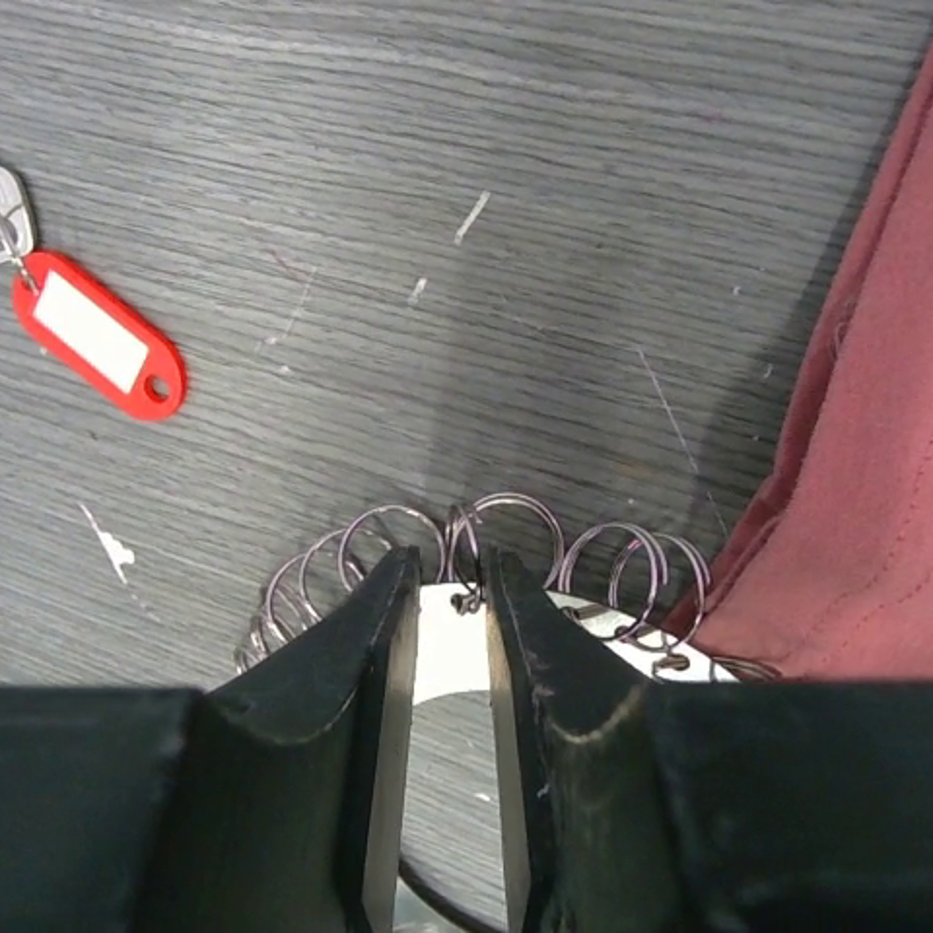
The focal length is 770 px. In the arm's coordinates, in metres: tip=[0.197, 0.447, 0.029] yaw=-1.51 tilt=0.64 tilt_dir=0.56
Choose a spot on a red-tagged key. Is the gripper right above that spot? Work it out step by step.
Red-tagged key: pixel (76, 319)
Spot straight below the gripper: (472, 541)
Gap right in the image ≈ -0.094 m
Gap up in the image ≈ 0.043 m
Image right, in the arm's axes = (cos(yaw), sin(yaw)) = (cos(-1.51), sin(-1.51)) = (0.061, -0.998)
Image up, in the arm's axes = (-sin(yaw), cos(yaw)) = (0.998, 0.061)
Move = gap right × image right + gap up × image up = -0.094 × (0.061, -0.998) + 0.043 × (0.998, 0.061) = (0.037, 0.096) m
Goal = tip + move = (0.197, 0.447) + (0.037, 0.096) = (0.234, 0.543) m
Length of the move = √(0.037² + 0.096²) = 0.103 m
Lined up (within 0.02 m)? 0.103 ≥ 0.02, so no
